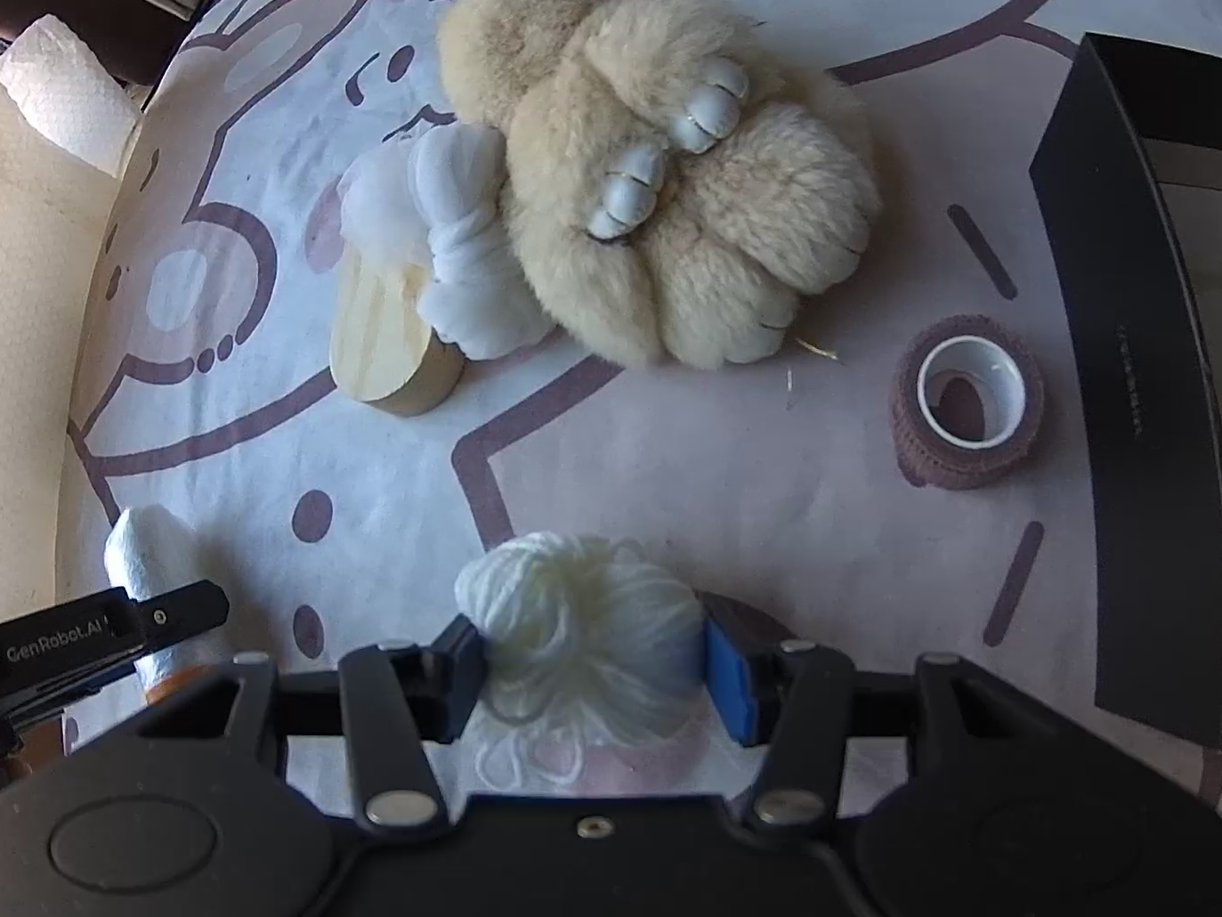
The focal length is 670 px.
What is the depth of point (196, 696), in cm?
7.4
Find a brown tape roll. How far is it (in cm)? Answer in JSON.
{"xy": [965, 399], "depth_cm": 17.3}
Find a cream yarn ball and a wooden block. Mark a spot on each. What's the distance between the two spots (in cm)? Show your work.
Cream yarn ball: pixel (579, 604), depth ~ 12.7 cm
Wooden block: pixel (392, 344), depth ~ 20.9 cm
Offset across the image ~ 9.2 cm
Depth offset = 20.9 - 12.7 = 8.2 cm
Total distance = sqrt(offset across the image**2 + depth offset**2) = sqrt(9.2**2 + 8.2**2) = 12.3 cm
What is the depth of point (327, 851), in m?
0.048
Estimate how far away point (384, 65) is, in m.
0.277
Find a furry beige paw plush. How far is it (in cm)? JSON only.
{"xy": [659, 175], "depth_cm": 15.8}
